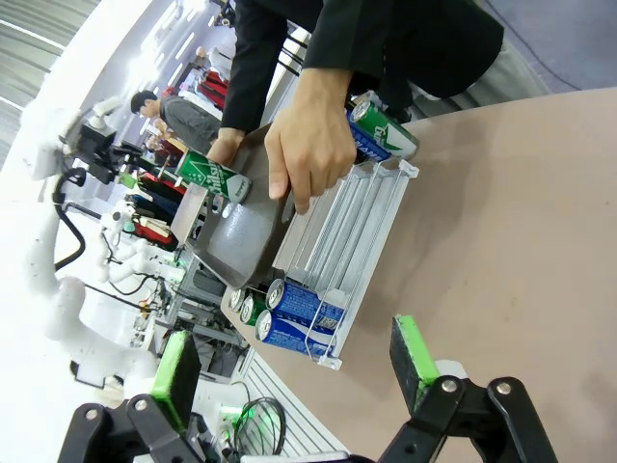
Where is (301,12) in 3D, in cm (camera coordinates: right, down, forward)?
(-1.6, -47.9, 63.2)

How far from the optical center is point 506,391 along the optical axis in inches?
3.49

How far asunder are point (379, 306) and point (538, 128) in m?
0.367

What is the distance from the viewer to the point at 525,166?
15.99 inches

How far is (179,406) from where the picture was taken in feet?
0.351

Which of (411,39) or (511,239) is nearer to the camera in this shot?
(511,239)

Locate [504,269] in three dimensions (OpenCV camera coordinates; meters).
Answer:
(0.241, 0.037, 0.385)

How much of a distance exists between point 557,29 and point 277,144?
199.5 cm

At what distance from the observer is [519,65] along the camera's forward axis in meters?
0.661

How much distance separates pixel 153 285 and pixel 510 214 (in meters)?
3.201

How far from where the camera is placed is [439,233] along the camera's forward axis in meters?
0.503

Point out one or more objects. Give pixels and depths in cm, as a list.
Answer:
- can rack (337, 242): 71.1 cm

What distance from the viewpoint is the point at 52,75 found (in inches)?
117.34

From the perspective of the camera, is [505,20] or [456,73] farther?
[505,20]

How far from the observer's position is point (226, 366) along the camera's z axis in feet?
10.178

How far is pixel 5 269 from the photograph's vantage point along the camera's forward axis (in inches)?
92.63

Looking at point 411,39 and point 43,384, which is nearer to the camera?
point 411,39

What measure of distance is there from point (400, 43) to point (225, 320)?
2945 millimetres
